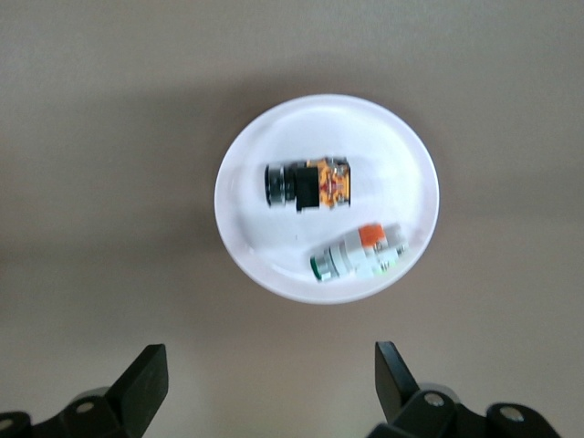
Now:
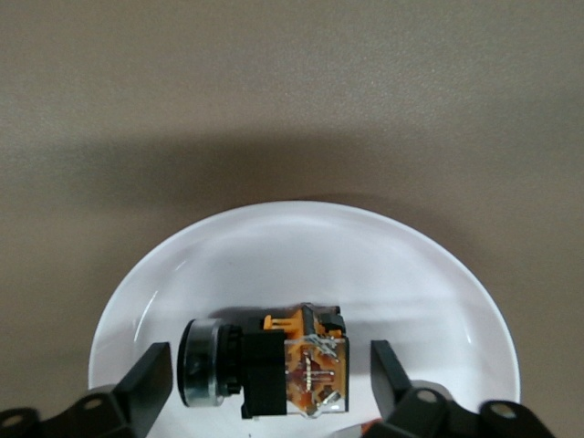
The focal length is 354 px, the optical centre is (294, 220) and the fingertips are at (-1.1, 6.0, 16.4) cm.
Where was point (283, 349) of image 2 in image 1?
[317, 173]
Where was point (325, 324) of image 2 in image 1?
[338, 163]
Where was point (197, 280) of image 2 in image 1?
[269, 144]
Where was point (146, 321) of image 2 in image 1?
[244, 166]
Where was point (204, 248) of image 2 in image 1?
[273, 125]
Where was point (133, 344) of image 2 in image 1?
[238, 179]
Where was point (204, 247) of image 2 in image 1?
[273, 125]
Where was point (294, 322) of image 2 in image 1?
[322, 163]
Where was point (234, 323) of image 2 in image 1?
[290, 165]
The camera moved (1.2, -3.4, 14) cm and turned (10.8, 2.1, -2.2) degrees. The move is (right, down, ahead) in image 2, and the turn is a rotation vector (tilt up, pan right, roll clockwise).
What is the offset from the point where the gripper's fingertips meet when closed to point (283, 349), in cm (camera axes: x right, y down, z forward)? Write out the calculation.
Match in image 1: (317, 173)
Lens distortion: small
Corrected for the turn = (317, 173) rotated by (-10.8, -2.1, 2.2) degrees = (304, 241)
Parallax in y = 241 - 349 = -108 px
Pixels from centre = 241 - 220 = 21 px
Depth = (focal length * move down - pixels from centre * move ahead) / parallax = (354 * (-3.4) - 21 * 14) / (-108) = (-1203.6 - 294) / (-108) = -1497.6 / (-108) = 13.9 cm
Right of the camera = (x - centre x) * depth / focal length = (283 - 294) * 13.9 / 354 = -0.4 cm
Down from the camera = (y - centre y) * depth / focal length = (349 - 220) * 13.9 / 354 = 5.1 cm
Offset = (right, down, depth) - fingertips = (-0.4, 5.1, 13.9) - (-1.1, 6.0, 16.4) = (0.7, -0.9, -2.5) cm
Between the fingers? maybe
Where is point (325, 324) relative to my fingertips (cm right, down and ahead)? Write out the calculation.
Match in image 1: (338, 163)
Lens distortion: small
Corrected for the turn = (338, 163) rotated by (-10.8, -2.1, 2.2) degrees = (325, 232)
Parallax in y = 232 - 324 = -92 px
Pixels from centre = 232 - 220 = 12 px
Depth = (focal length * move down - pixels from centre * move ahead) / parallax = (354 * (-3.4) - 12 * 14) / (-92) = (-1203.6 - 168) / (-92) = -1371.6 / (-92) = 14.9 cm
Right of the camera = (x - centre x) * depth / focal length = (325 - 294) * 14.9 / 354 = 1.3 cm
Down from the camera = (y - centre y) * depth / focal length = (324 - 220) * 14.9 / 354 = 4.4 cm
Offset = (right, down, depth) - fingertips = (1.3, 4.4, 14.9) - (-1.1, 6.0, 16.4) = (2.4, -1.6, -1.5) cm
Between the fingers? maybe
